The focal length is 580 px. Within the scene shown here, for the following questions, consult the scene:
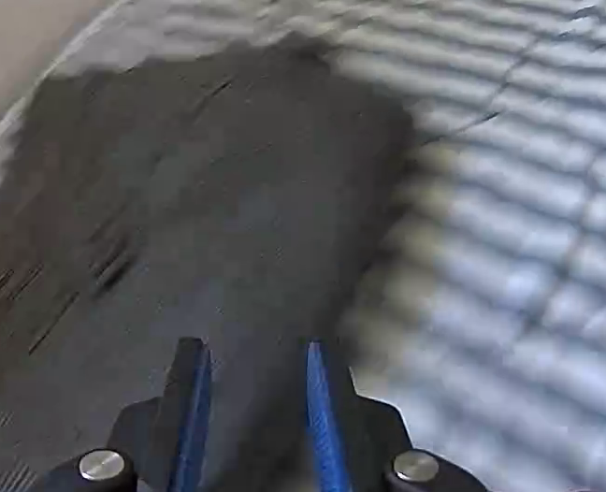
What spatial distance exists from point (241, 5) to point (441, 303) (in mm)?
280

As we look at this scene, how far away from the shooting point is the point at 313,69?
1.083 ft

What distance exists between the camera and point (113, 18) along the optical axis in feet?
1.471

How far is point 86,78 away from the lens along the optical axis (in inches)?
16.10

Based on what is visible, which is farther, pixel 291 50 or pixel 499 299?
pixel 291 50

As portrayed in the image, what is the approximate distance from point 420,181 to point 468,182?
0.023 metres

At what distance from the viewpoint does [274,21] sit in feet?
1.225

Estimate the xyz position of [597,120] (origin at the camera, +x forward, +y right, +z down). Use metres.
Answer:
(0.250, 0.145, -0.058)

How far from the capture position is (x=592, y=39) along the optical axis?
27.9 centimetres

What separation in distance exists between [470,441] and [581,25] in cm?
23.7

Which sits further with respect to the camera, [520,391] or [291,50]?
[291,50]

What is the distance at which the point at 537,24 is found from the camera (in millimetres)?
298

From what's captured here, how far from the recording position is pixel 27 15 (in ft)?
1.330

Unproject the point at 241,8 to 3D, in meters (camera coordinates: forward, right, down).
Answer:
(0.395, -0.043, -0.174)

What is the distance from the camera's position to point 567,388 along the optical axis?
0.194 meters

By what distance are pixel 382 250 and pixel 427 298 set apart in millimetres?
32

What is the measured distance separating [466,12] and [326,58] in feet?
0.301

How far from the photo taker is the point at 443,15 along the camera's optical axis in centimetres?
32.6

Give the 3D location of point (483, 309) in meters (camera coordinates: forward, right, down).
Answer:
(0.222, 0.073, 0.026)

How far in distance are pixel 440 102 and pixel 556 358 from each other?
0.148m

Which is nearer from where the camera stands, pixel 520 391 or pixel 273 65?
pixel 520 391
